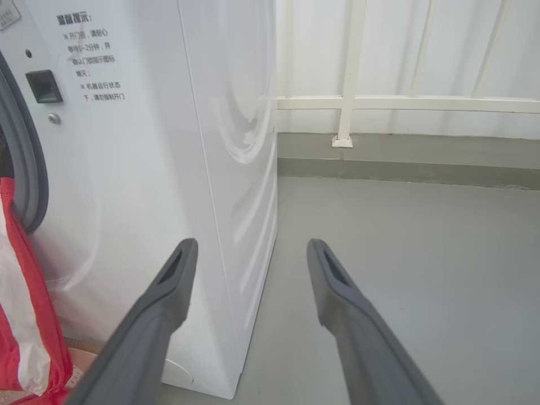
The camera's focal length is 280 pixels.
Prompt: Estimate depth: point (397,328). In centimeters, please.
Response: 51 centimeters

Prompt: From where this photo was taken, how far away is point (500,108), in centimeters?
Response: 89 centimeters

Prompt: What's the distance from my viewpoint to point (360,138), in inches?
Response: 42 inches

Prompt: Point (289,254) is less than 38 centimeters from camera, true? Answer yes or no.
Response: no

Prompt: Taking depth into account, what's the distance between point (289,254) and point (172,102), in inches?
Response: 21 inches

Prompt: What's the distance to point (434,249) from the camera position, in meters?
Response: 0.68 meters

